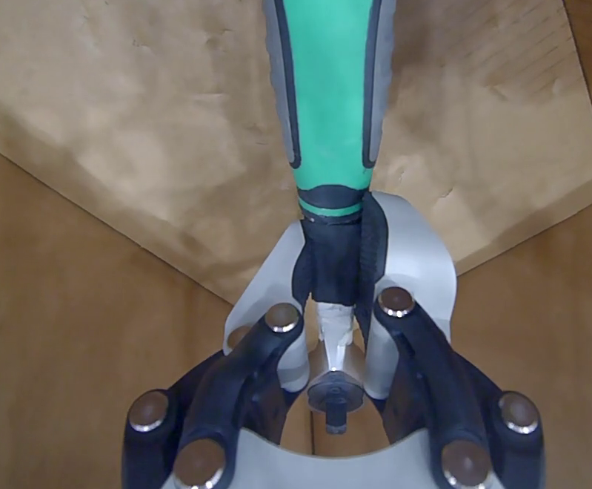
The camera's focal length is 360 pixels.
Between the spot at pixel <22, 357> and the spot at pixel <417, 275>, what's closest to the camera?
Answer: the spot at pixel <417, 275>
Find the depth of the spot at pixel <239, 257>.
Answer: 0.200 meters
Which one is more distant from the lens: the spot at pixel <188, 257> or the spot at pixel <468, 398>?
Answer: the spot at pixel <188, 257>
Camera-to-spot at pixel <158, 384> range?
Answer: 0.171 meters
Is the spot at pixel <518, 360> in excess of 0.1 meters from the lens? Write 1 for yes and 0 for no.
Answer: 1
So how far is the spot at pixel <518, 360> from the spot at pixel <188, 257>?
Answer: 0.173 meters
